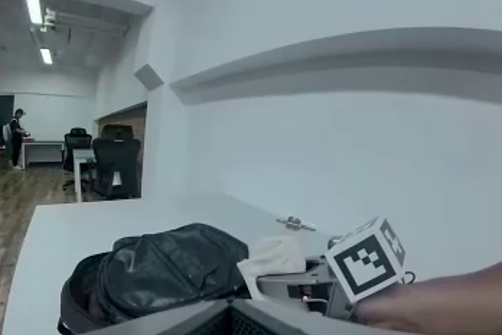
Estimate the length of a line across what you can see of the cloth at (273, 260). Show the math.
Real size ≈ 10.1 cm
Edge pixels: (244, 280), (300, 243)
Size in pixels = sqrt((300 - 244)^2 + (280 - 243)^2) = 67 px
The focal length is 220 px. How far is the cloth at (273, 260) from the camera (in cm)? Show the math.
Depth = focal length * real size / size in pixels = 220 * 10.1 / 67 = 33.2 cm
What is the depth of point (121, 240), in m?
0.473
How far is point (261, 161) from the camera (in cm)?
111.5
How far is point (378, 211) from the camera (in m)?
0.698
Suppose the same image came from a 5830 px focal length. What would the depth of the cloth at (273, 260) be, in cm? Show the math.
Depth = focal length * real size / size in pixels = 5830 * 10.1 / 67 = 878.9 cm
